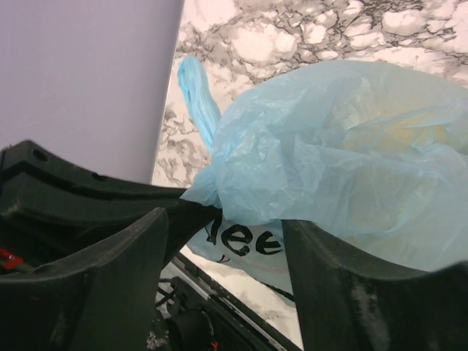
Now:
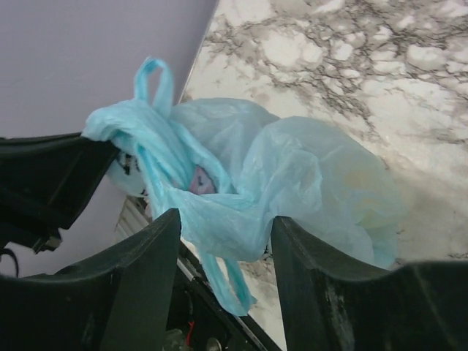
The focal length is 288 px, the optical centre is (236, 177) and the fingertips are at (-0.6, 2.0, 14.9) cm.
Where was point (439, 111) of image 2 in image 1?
[429, 75]
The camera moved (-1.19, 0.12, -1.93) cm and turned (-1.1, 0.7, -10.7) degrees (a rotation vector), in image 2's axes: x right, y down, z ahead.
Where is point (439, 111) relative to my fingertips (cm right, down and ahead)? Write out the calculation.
In image 1: (429, 75)
Lens distortion: small
Corrected for the turn = (429, 75) rotated by (1.1, -0.7, 10.7) degrees = (441, 107)
Parallax in y = 107 - 111 = -4 px, too small to triangulate
Estimated depth ≈ 27.3 cm
Right of the camera ≈ 19.5 cm
Down from the camera ≈ -6.3 cm
Offset = (right, down, depth) - fingertips = (19.5, -6.3, 27.3) - (-0.6, 2.0, 14.9) = (20.1, -8.3, 12.4) cm
Between the fingers? no
